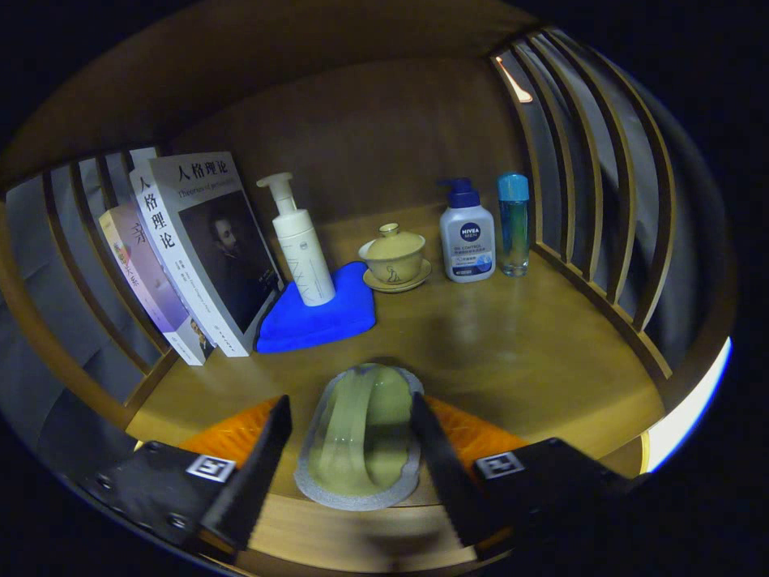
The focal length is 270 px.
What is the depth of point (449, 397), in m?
0.178
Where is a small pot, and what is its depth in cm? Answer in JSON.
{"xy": [392, 258], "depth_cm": 28.7}
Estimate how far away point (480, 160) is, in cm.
28.4
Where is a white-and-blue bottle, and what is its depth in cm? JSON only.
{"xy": [467, 221], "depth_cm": 25.8}
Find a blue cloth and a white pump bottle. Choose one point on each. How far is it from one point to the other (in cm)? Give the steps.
Blue cloth: pixel (299, 326), depth ≈ 27.6 cm
White pump bottle: pixel (295, 231), depth ≈ 27.5 cm
Offset in the image plane ≈ 11.8 cm
Depth offset = 27.6 - 27.5 = 0.1 cm
Total distance = sqrt(offset in the image plane^2 + depth offset^2) = sqrt(11.8^2 + 0.1^2) = 11.8 cm
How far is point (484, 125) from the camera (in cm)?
25.1
